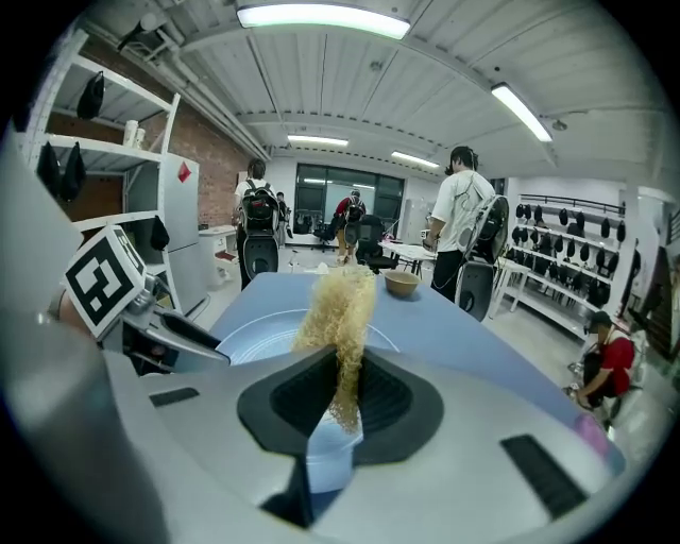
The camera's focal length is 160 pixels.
distance from camera to pixel (x=254, y=287) (m): 0.41
camera depth of pixel (x=215, y=151) (m): 1.93
point-to-point distance pixel (x=344, y=117)–pixel (x=254, y=287) (m): 3.30
pixel (x=344, y=117) z-depth (m): 2.26
depth of pixel (x=447, y=316) (m): 0.36
measured distance pixel (x=284, y=256) to pixel (x=383, y=141) (m): 3.49
